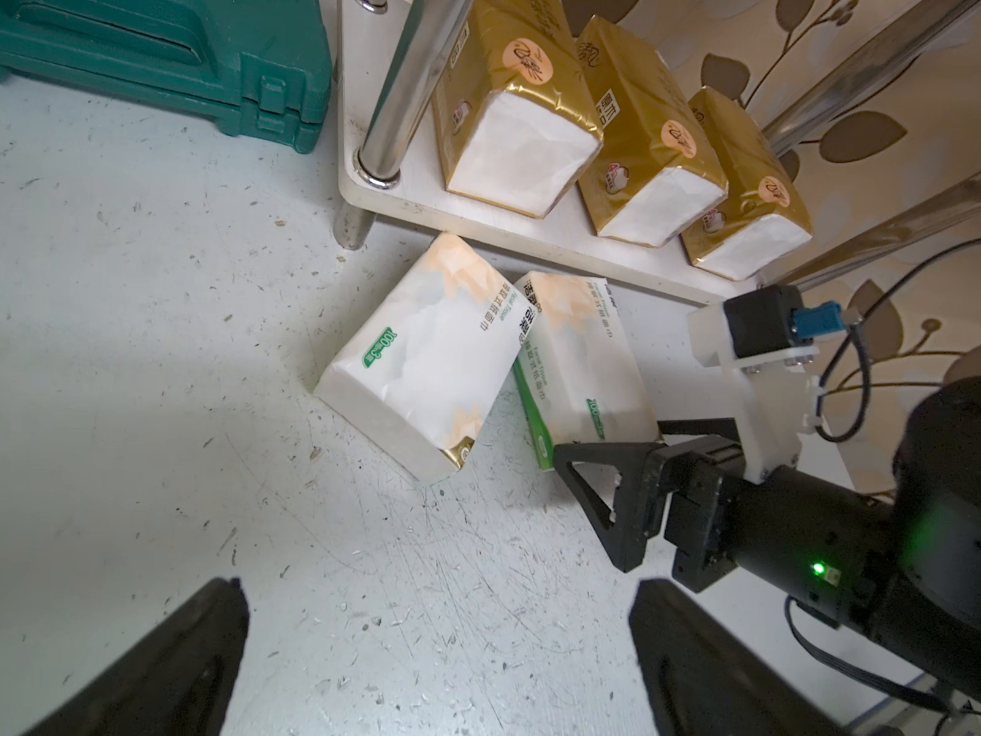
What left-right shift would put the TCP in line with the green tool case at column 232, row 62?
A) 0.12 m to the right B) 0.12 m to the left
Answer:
B)
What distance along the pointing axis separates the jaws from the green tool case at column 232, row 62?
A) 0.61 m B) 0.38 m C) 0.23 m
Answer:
C)
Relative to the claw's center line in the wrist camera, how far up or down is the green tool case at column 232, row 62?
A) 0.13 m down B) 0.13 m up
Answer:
B)
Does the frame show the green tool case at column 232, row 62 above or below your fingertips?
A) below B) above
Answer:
B)
